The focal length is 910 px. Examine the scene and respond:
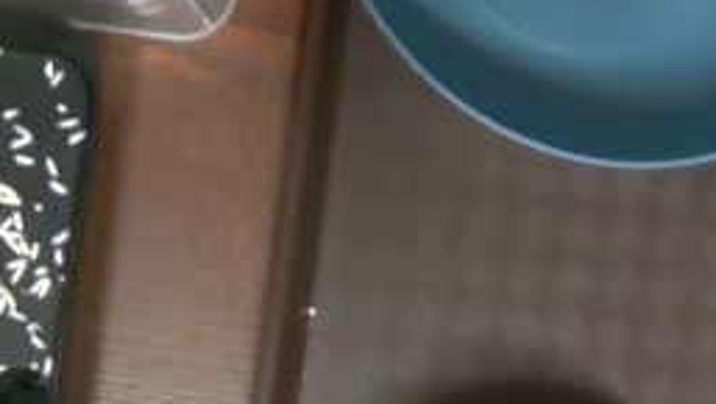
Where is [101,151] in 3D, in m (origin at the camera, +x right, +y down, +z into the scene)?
(-0.086, -0.018, 0.308)

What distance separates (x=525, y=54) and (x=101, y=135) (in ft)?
0.49

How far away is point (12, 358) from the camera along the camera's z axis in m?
0.30

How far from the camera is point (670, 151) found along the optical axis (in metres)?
0.28

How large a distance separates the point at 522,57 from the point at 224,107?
0.11 meters

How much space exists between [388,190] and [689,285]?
11.6 centimetres

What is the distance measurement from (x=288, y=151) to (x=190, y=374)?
0.08m

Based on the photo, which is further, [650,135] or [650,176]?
[650,176]

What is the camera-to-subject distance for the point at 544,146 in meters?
0.27

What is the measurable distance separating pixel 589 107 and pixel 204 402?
0.16 metres

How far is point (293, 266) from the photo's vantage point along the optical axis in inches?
12.31

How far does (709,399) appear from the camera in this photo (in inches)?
12.98

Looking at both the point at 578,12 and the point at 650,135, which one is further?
the point at 578,12

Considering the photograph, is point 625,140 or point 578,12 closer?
point 625,140

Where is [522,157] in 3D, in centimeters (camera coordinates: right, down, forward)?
(5.9, -1.6, 32.2)

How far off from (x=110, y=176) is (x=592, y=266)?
0.17 metres

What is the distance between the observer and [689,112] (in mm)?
303

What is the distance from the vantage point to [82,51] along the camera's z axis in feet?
1.00

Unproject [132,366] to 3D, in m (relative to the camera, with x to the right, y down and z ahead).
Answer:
(-0.074, 0.053, 0.310)

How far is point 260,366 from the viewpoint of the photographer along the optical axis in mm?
313

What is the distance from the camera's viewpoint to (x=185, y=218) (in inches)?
12.26
